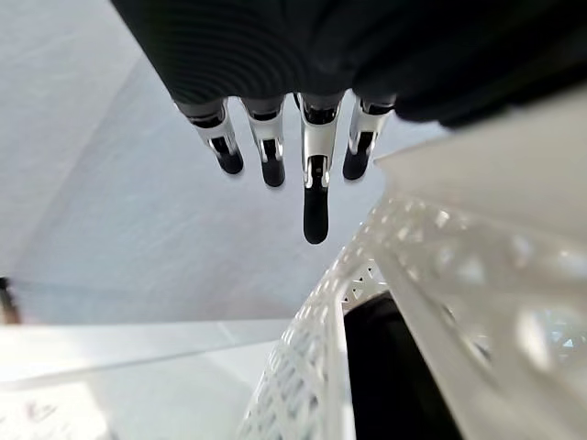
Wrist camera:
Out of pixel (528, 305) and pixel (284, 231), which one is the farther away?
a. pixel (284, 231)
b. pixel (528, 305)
a

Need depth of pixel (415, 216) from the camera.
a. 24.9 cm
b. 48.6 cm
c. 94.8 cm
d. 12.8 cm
d

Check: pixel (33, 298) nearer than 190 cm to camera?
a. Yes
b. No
a

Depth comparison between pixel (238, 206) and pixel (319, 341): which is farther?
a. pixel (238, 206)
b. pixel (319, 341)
a

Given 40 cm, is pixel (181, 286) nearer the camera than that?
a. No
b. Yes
a

